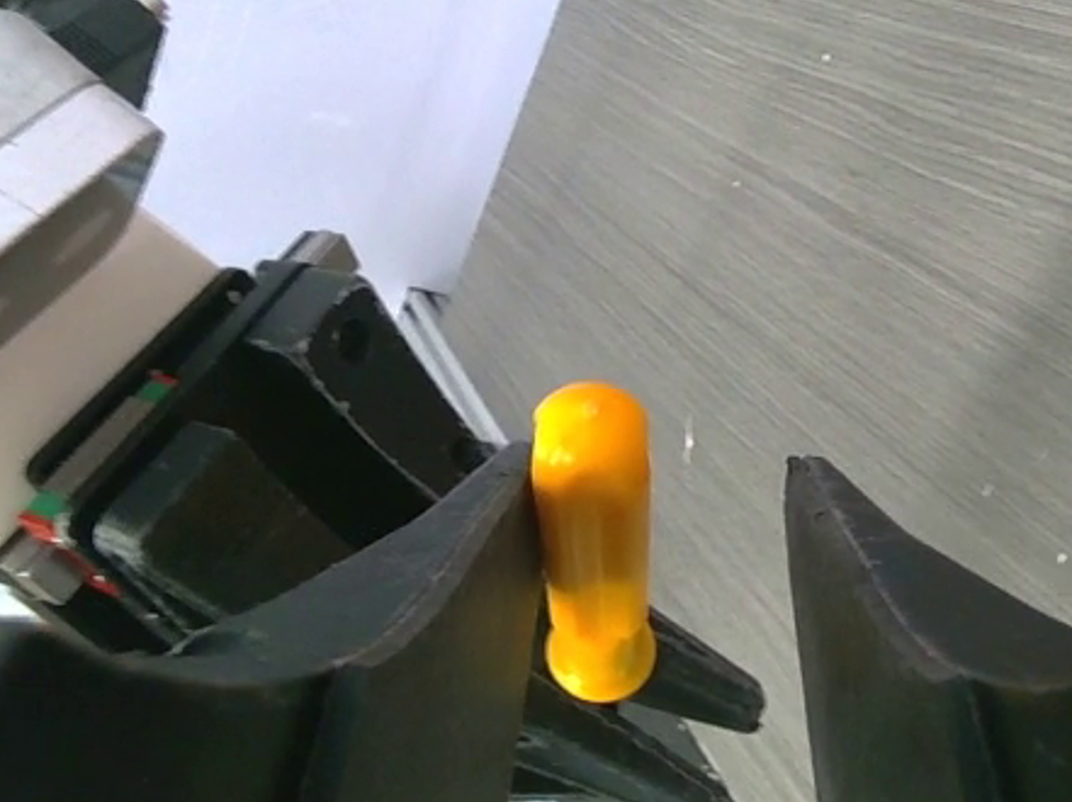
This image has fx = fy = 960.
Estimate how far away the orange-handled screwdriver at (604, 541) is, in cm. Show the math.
Actual span ≈ 1.4 cm
Edge pixels: (542, 543), (646, 540)
Apparent span = sqrt((646 - 542)^2 + (543 - 540)^2) = 104 px
Depth = focal length * actual span / apparent span = 960 * 1.4 / 104 = 12.9 cm
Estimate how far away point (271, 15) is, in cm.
61.8
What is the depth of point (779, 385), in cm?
41.1
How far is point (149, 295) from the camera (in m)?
0.16
